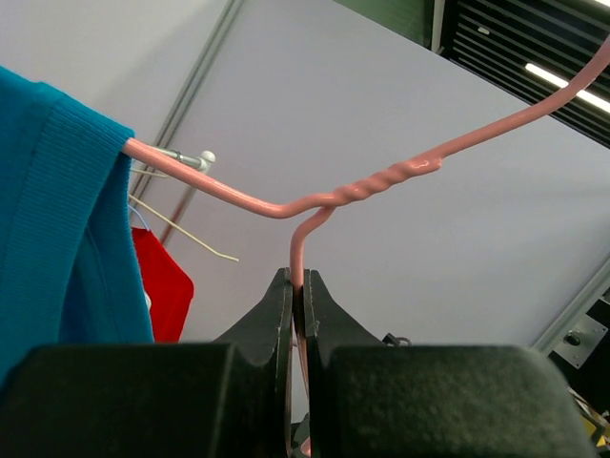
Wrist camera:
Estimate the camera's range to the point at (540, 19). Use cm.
240.3

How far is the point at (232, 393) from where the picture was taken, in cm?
3.3

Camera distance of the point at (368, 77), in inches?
33.8

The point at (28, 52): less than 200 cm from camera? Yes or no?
Yes

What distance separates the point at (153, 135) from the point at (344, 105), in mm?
520

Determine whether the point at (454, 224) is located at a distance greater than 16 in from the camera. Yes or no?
Yes

